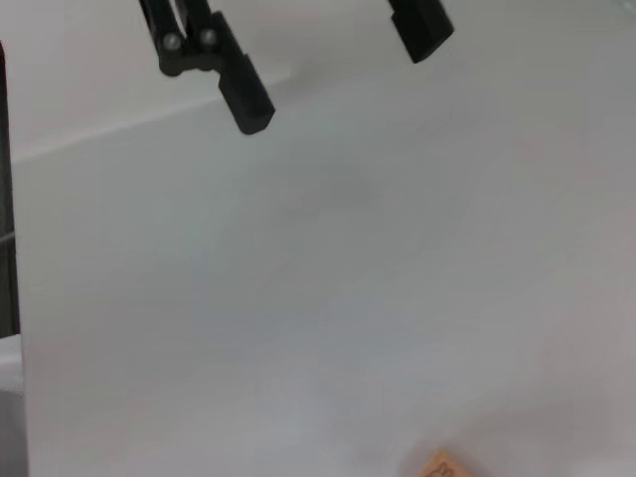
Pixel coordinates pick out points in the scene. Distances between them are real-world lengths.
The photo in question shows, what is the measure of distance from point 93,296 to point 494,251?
0.167 m

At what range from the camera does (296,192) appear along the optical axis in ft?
0.851

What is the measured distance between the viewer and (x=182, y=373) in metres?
0.241

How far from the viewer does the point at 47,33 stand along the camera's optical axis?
30.5 cm

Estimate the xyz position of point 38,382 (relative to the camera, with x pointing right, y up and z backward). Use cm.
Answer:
(-11.7, -5.8, -24.9)

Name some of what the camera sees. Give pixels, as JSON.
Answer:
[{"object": "eraser", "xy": [442, 465]}]

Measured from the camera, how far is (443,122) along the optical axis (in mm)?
260

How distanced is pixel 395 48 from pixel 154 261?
14.3cm

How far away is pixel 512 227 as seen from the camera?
241 millimetres

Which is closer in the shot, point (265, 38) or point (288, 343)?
point (288, 343)

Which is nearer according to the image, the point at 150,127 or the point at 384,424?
the point at 384,424

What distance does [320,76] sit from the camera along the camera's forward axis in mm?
276

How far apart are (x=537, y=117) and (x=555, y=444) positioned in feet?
0.427

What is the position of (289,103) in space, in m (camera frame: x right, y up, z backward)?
(-0.016, 0.062, -0.274)

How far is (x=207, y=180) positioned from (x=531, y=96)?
14.4cm

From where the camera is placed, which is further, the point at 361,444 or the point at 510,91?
the point at 510,91

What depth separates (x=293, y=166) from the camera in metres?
0.264

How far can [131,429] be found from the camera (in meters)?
0.237
